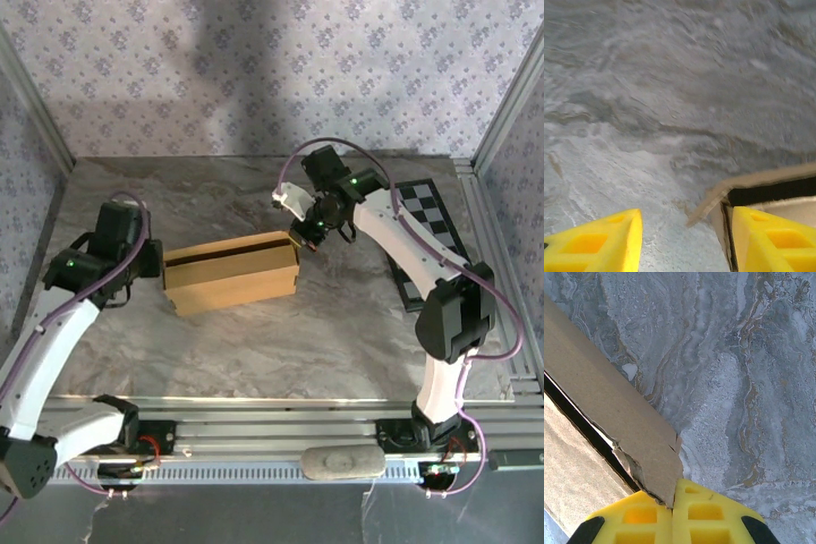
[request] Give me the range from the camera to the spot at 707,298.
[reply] 282 millimetres
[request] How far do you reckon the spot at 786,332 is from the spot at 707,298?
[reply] 108 millimetres
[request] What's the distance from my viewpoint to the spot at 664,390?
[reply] 274 millimetres
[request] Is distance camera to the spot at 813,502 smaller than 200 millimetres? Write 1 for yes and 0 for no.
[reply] 0
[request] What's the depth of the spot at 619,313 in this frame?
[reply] 279 millimetres
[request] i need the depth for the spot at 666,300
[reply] 281 millimetres
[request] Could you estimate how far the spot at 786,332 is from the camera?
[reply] 281 millimetres
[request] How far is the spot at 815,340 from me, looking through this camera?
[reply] 281 millimetres
